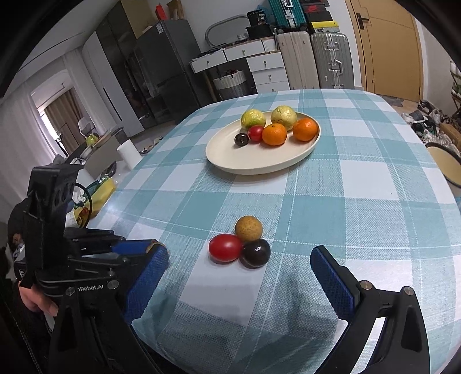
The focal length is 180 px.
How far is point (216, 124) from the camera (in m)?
0.450
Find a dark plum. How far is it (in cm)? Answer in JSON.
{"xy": [256, 253], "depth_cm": 14.8}
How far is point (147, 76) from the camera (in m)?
1.779
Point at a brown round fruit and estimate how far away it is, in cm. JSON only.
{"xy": [249, 228], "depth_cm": 16.4}
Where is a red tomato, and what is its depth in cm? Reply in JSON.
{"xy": [225, 248], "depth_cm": 15.6}
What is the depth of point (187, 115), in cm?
203.6
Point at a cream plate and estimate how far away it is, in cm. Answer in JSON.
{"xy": [259, 170], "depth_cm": 21.9}
